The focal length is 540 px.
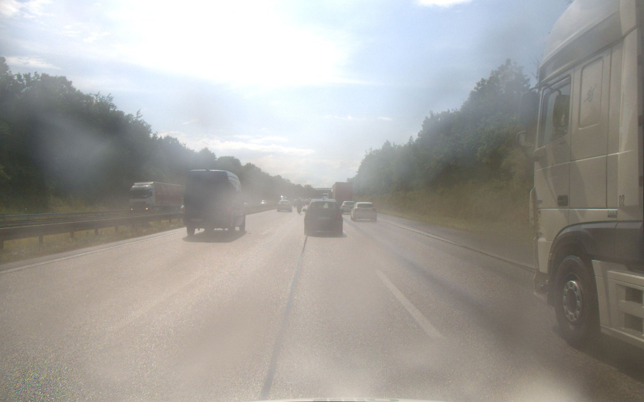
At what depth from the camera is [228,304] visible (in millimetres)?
7915

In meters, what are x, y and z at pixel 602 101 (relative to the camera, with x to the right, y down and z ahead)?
(2.79, -0.93, 5.48)

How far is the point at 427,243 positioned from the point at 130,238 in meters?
11.3

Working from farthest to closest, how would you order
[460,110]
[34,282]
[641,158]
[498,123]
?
[460,110]
[498,123]
[34,282]
[641,158]

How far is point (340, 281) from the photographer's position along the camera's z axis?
10.2 meters

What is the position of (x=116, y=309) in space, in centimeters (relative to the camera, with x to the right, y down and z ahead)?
(-288, 145, 740)

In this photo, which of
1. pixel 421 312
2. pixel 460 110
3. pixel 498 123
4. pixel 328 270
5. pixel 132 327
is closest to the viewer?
pixel 132 327

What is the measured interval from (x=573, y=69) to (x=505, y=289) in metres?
4.47

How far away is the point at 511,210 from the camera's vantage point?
1326 inches

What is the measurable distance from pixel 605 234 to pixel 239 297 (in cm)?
536

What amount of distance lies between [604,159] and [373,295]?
4.35m

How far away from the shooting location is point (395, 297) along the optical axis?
837cm

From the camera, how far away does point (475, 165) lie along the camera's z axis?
56.0 meters

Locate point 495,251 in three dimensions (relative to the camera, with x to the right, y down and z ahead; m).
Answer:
(5.19, 1.59, 16.66)

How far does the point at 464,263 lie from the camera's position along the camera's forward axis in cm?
1362

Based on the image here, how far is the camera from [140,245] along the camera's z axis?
17.7 metres

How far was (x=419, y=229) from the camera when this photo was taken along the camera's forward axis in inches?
1143

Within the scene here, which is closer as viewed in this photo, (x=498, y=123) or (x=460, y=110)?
(x=498, y=123)

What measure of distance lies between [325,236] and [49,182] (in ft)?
198

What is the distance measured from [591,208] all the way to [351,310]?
337 cm

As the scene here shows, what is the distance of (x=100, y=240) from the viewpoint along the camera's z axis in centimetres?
1874

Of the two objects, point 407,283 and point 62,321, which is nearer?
point 62,321

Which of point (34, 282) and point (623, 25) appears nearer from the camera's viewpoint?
point (623, 25)
